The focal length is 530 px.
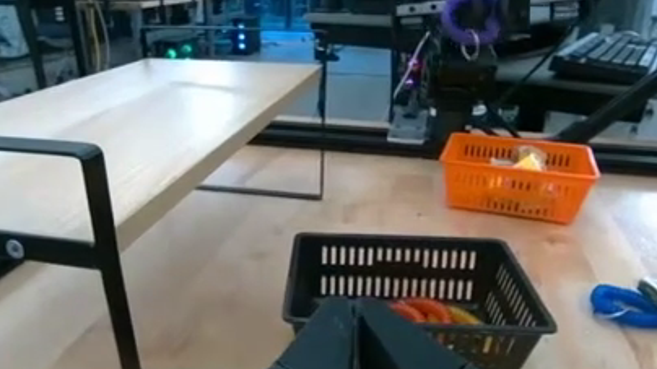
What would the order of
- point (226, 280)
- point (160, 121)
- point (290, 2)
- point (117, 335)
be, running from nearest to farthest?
1. point (117, 335)
2. point (160, 121)
3. point (226, 280)
4. point (290, 2)

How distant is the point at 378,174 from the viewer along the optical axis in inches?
27.10

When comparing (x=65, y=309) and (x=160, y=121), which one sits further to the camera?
(x=65, y=309)

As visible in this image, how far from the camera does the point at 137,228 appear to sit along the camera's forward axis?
0.211m

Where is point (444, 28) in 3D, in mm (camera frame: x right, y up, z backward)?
(112, 150, -528)

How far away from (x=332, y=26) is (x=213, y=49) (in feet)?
9.896

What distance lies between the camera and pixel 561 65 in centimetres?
93.7

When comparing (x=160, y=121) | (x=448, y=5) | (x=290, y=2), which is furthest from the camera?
(x=290, y=2)

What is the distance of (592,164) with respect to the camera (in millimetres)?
556

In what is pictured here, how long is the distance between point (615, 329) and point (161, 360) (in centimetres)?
32.9

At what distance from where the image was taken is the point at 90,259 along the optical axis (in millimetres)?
185

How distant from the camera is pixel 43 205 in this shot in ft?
0.704

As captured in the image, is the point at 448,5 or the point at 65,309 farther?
the point at 448,5

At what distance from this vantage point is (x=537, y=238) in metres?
0.525

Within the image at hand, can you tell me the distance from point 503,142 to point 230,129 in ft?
1.308

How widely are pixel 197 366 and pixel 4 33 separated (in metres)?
4.014

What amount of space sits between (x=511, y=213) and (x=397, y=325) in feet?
1.693

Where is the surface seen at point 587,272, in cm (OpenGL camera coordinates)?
(22.6, -7.7, -46.6)

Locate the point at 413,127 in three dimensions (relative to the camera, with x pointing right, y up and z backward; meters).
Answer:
(0.124, 0.082, -0.788)

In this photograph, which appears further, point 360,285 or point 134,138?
point 360,285

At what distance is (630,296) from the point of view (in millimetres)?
408

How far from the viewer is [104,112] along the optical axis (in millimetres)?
365

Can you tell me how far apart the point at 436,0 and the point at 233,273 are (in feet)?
1.119
